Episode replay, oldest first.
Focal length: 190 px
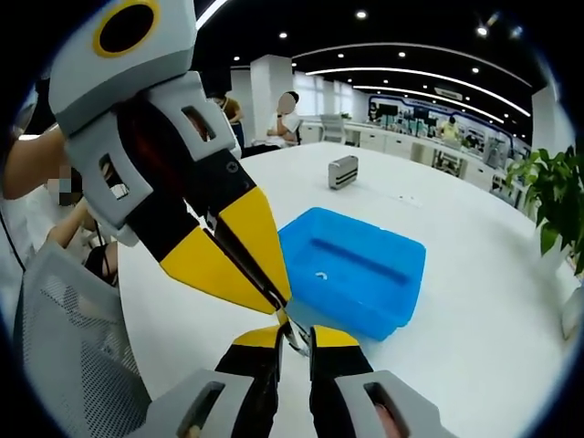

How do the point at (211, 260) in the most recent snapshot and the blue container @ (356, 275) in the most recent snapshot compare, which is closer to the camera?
point at (211, 260) in the most recent snapshot
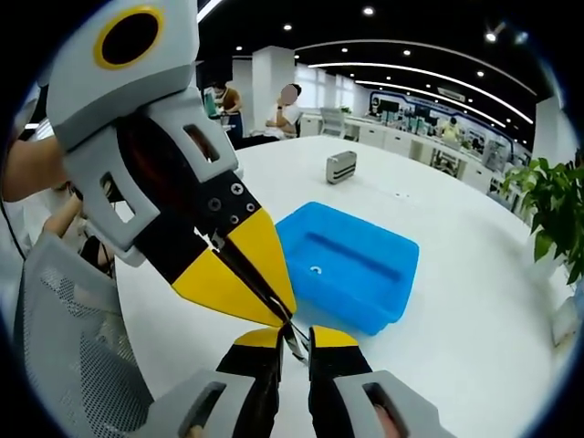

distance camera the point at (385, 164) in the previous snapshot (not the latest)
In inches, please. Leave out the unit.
27.1
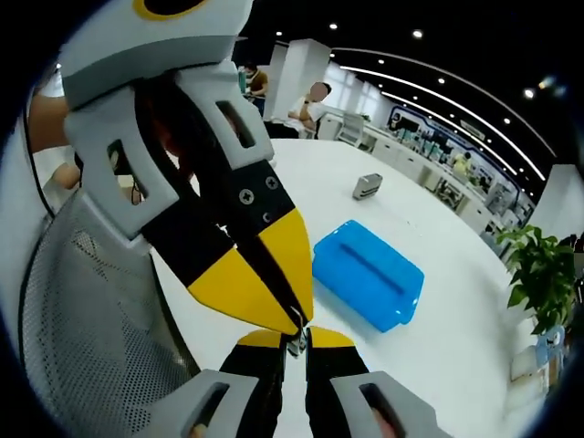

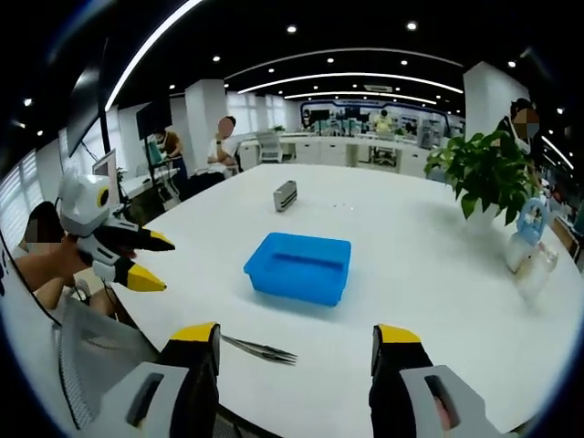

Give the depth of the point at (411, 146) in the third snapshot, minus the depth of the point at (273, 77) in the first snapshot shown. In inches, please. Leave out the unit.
45.5
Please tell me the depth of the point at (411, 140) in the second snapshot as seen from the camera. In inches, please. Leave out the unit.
72.3
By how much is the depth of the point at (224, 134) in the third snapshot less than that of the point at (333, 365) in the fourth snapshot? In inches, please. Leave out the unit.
5.8
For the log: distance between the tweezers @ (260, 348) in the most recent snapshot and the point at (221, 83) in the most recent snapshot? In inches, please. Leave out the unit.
170.7
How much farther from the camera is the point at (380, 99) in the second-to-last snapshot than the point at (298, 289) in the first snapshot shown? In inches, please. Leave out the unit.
171.7
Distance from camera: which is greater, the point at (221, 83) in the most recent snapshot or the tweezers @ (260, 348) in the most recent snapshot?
point at (221, 83) in the most recent snapshot
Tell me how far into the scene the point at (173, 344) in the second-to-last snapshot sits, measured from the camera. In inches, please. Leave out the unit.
6.4
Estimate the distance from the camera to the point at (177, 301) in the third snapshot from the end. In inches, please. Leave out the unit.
7.7
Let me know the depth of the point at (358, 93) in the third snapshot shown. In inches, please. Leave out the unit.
166.7
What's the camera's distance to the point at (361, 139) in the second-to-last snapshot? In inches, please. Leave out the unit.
101.0
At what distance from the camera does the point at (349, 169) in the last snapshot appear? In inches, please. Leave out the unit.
39.4
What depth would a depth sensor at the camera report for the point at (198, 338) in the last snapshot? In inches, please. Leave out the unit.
4.4
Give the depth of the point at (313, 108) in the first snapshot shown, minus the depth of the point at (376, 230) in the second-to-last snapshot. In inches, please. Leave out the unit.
154.6
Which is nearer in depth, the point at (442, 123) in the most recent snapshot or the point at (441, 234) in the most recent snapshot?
point at (441, 234) in the most recent snapshot
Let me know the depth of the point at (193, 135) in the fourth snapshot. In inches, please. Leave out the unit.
125.0
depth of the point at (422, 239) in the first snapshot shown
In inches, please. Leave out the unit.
11.4
